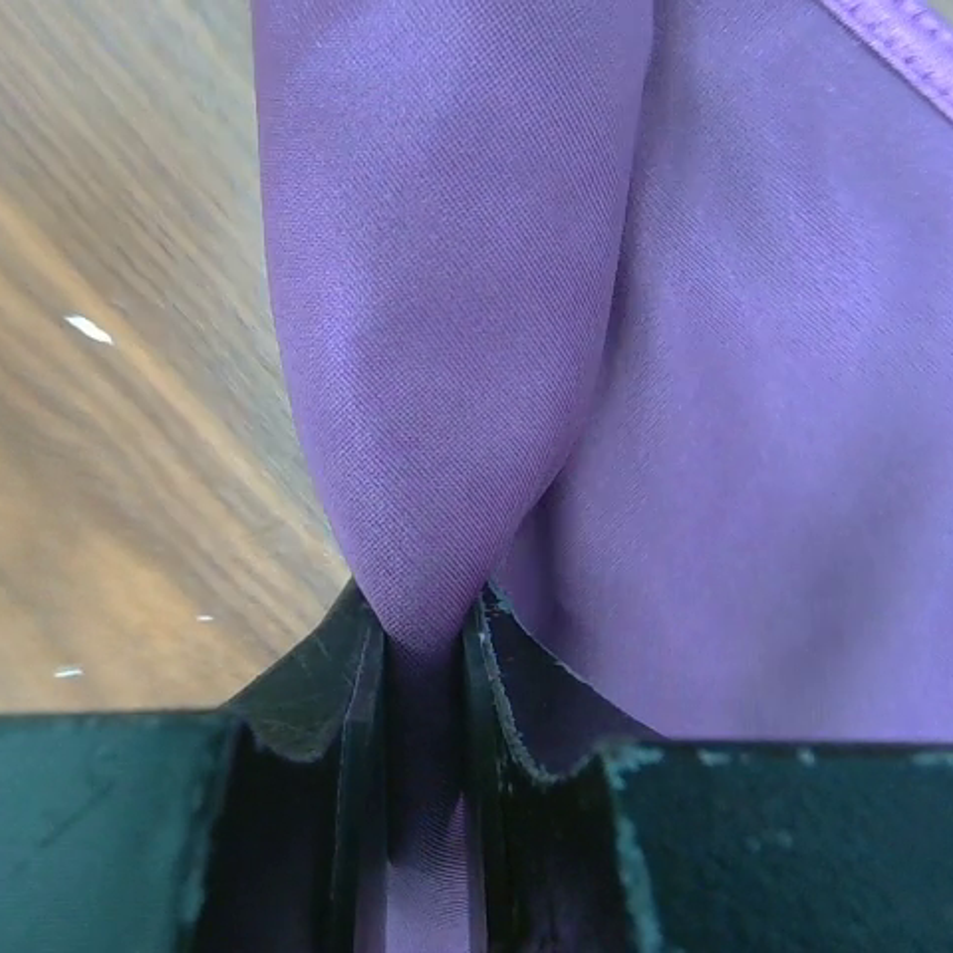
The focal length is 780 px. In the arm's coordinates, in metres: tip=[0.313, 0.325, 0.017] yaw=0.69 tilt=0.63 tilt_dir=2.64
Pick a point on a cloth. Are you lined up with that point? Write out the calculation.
Cloth: at (664, 312)
Spot straight below the gripper: (435, 571)
Gap right in the picture ≈ 0.038 m
Gap up in the picture ≈ 0.051 m
Picture right, in the arm's axes = (cos(yaw), sin(yaw)) = (cos(0.69), sin(0.69)) = (0.771, 0.637)
Picture up, in the arm's axes = (-sin(yaw), cos(yaw)) = (-0.637, 0.771)
Move = gap right × picture right + gap up × picture up = 0.038 × (0.771, 0.637) + 0.051 × (-0.637, 0.771) = (-0.003, 0.064) m
New position = tip + move = (0.313, 0.325) + (-0.003, 0.064) = (0.310, 0.389) m
Length of the move = √((-0.003)² + 0.064²) = 0.064 m
Lined up (within 0.02 m)? 0.064 ≥ 0.02, so no
